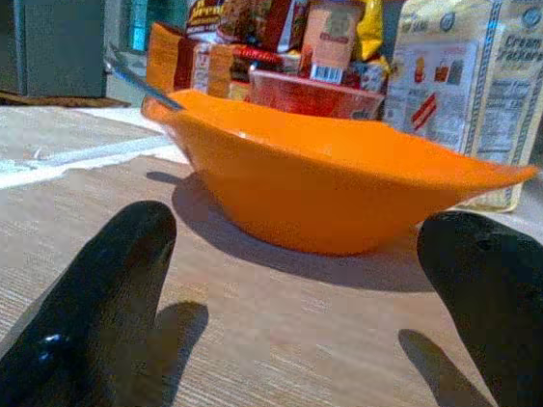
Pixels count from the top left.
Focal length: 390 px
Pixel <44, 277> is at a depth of 5 in.
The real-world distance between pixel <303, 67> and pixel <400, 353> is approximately 12 in.
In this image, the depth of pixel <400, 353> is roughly 5 in.
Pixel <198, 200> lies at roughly 9 in from the camera.
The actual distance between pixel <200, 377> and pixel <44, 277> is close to 3 in.
